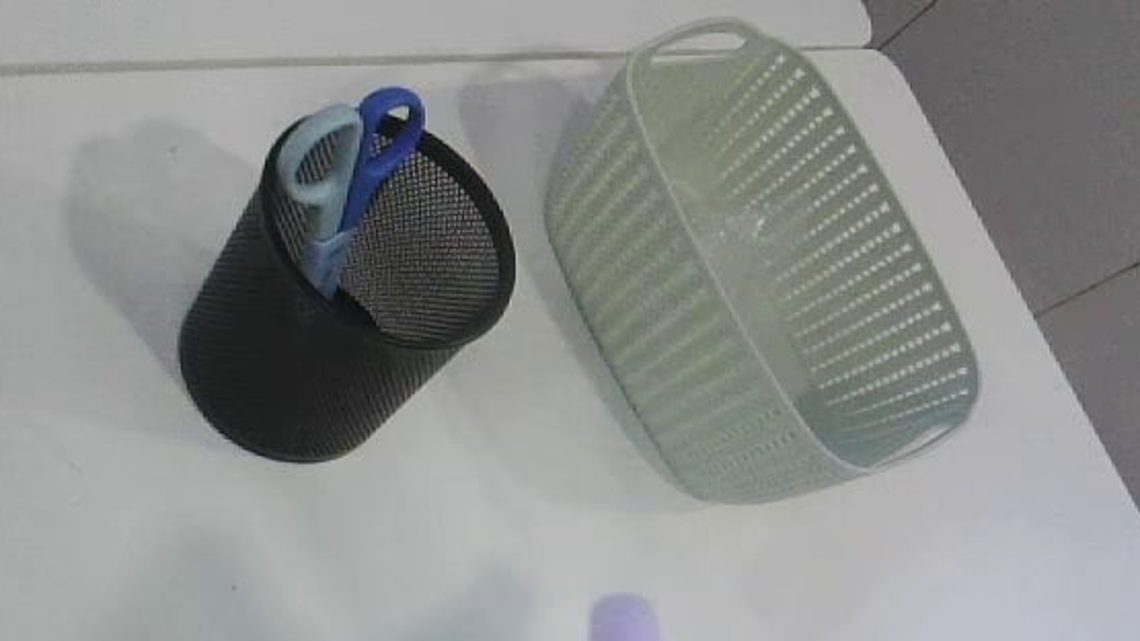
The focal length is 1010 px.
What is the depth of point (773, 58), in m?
0.500
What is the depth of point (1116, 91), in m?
1.101
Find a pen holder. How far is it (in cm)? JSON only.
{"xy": [294, 370], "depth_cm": 31.9}
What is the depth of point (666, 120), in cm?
50.8
